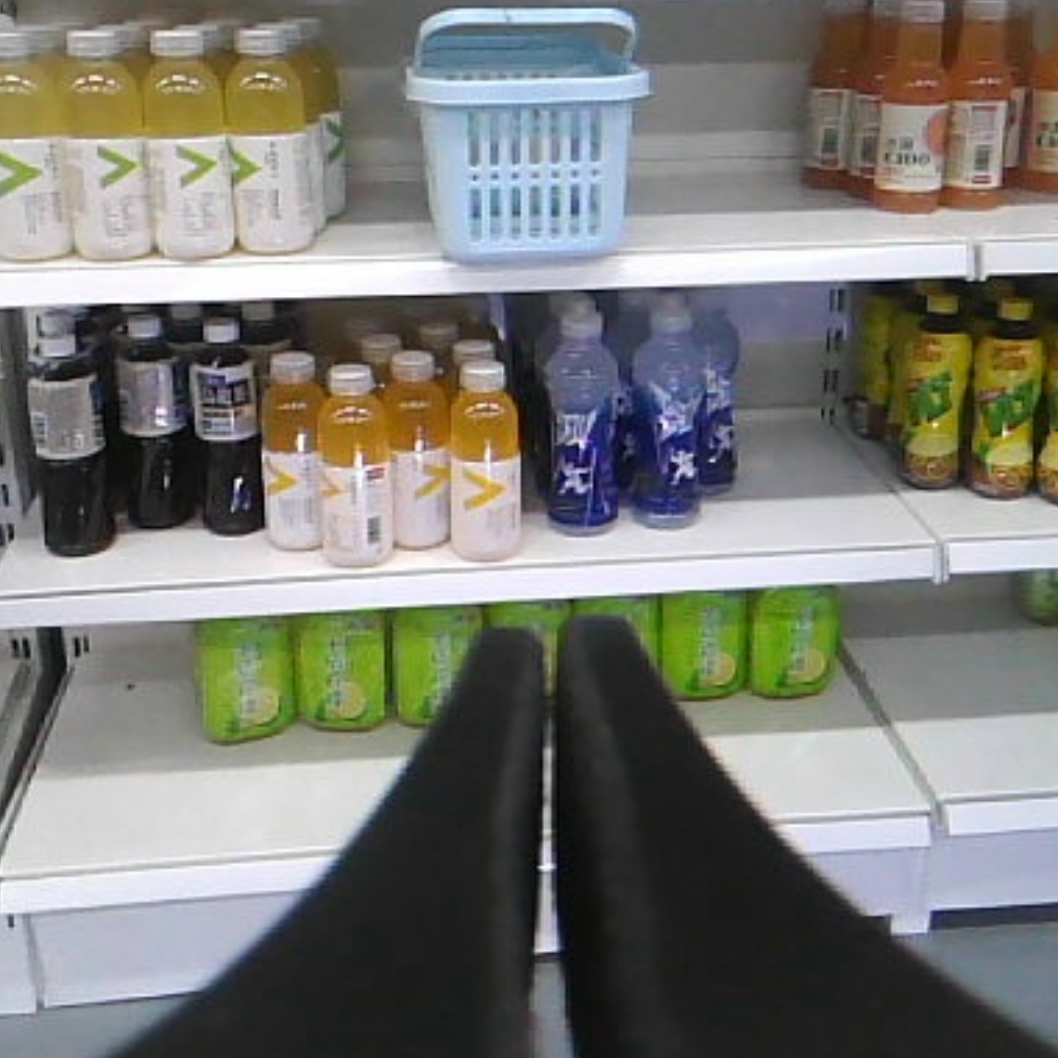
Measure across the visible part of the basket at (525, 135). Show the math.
Actual size ~ 16.4 cm
Opposite edges: (424, 135), (627, 135)
Size in pixels = 627 - 424 = 203 px
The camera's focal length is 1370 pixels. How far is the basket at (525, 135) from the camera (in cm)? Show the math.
Distance from the camera = focal length * actual size / size in pixels = 1370 * 16.4 / 203 = 110.7 cm
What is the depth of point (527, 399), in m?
1.42
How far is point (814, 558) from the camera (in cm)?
130.3
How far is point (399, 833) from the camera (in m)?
0.08
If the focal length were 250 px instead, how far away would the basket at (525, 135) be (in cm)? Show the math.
Distance from the camera = focal length * actual size / size in pixels = 250 * 16.4 / 203 = 20.2 cm
